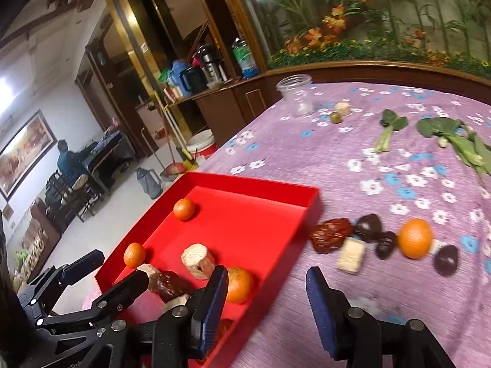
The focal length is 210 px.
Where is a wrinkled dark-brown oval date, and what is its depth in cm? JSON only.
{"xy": [327, 237], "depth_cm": 18.5}
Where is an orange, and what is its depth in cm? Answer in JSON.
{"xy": [416, 234], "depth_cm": 14.6}
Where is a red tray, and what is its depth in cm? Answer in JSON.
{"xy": [254, 224], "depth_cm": 24.9}
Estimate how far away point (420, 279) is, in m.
0.143
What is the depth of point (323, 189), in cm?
25.3
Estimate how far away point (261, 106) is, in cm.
139.9
